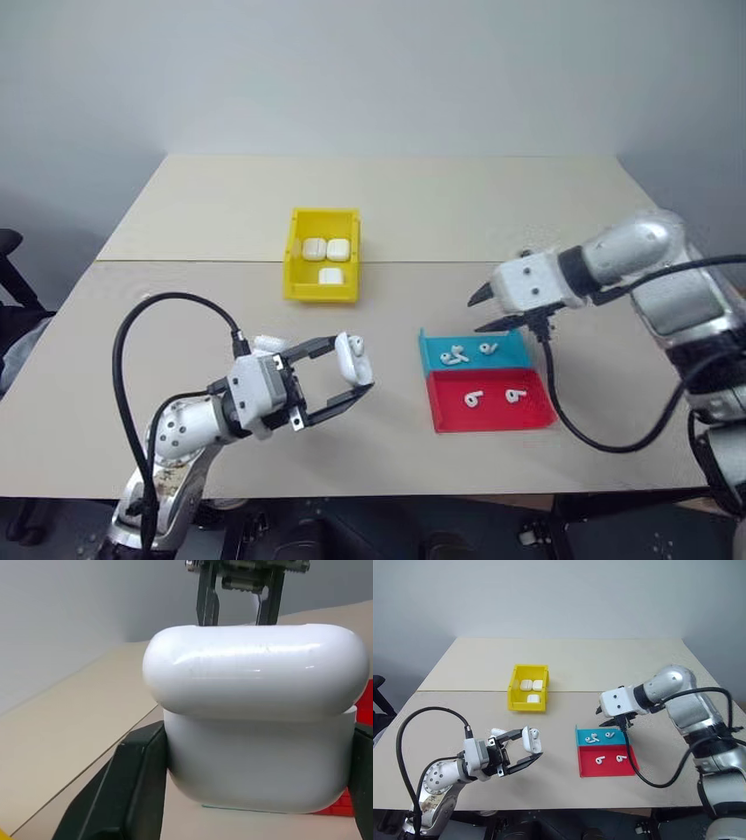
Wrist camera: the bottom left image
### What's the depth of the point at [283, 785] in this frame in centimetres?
8.7 centimeters

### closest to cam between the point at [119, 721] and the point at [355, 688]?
the point at [355, 688]

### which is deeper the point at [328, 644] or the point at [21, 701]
the point at [21, 701]

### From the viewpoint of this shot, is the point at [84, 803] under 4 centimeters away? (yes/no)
no

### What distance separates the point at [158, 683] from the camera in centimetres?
7.7 centimeters

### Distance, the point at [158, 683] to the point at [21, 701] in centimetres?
73.5 centimeters

